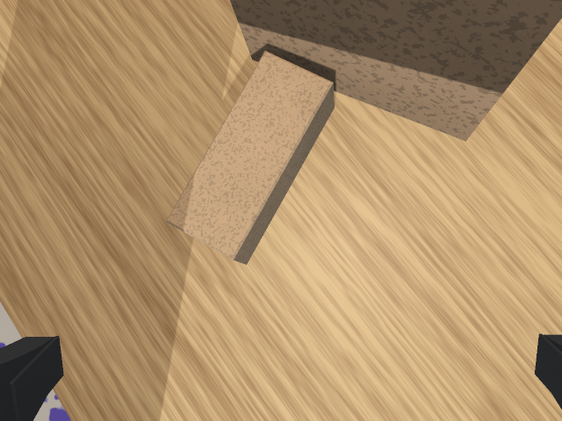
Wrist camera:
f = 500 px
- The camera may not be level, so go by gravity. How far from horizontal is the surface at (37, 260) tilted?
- about 0 degrees
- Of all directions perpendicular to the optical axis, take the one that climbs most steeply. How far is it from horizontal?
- about 12 degrees
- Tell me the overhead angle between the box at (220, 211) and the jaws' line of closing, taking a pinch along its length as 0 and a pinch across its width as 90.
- about 60 degrees
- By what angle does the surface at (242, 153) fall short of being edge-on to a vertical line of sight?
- about 90 degrees
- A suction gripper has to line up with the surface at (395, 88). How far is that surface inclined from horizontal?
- about 90 degrees
